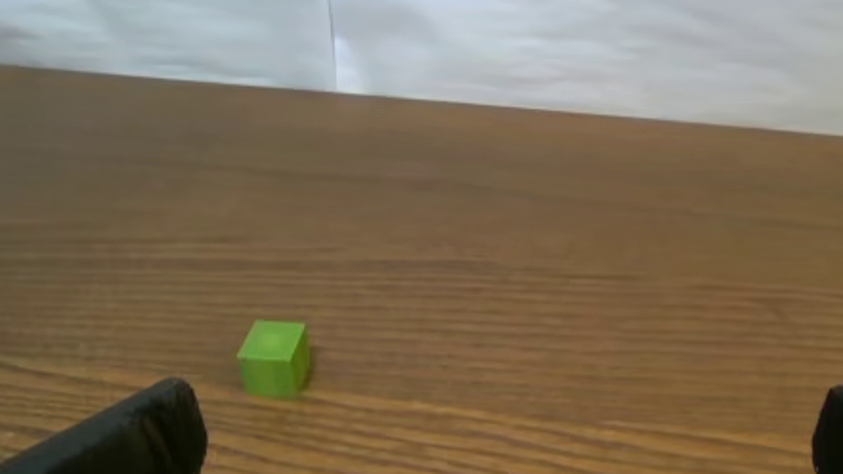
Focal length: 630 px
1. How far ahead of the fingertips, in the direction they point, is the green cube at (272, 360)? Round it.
16 centimeters
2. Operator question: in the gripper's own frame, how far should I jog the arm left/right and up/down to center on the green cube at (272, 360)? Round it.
12 centimeters left, then 13 centimeters down
